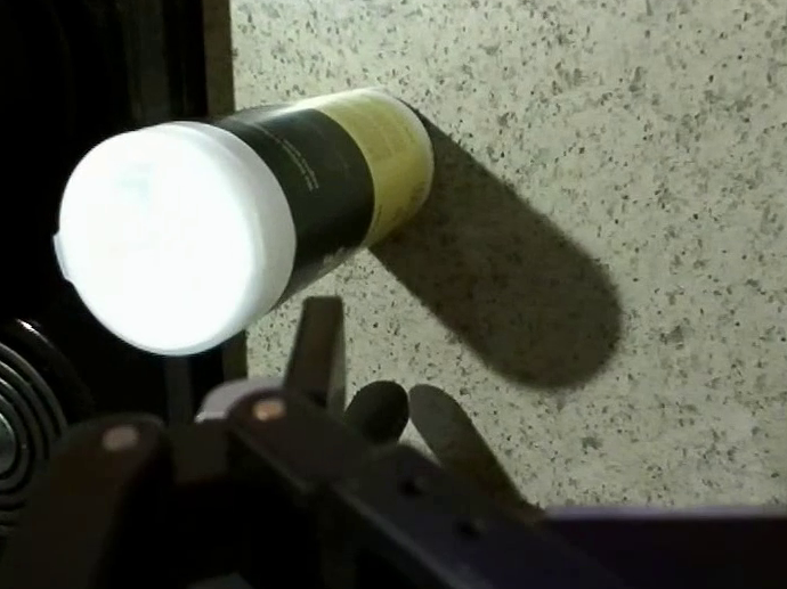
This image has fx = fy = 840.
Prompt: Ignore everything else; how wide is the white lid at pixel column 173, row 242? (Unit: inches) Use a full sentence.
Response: For the white lid at pixel column 173, row 242, the width is 3.3 inches.

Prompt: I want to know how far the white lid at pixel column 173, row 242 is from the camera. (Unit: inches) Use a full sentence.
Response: The white lid at pixel column 173, row 242 sits 11.6 inches from the camera.

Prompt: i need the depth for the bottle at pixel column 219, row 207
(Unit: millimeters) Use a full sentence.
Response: Along the camera's viewing axis, the bottle at pixel column 219, row 207 is 288 millimeters out.

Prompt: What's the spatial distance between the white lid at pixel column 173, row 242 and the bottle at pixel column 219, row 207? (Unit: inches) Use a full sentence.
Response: A string stretched from the white lid at pixel column 173, row 242 to the bottle at pixel column 219, row 207 would measure 0.9 inches.

